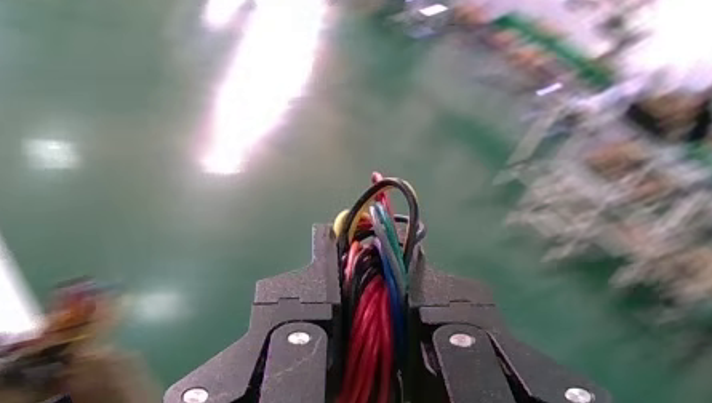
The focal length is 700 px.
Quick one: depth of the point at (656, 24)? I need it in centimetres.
515.0 cm.
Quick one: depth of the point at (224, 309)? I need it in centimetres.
180.8 cm.
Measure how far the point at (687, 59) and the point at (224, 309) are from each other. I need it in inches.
172.4 in.
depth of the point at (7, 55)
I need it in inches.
90.9 in.
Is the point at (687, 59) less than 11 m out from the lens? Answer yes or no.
Yes.
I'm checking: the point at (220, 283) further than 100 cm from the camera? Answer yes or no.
Yes.
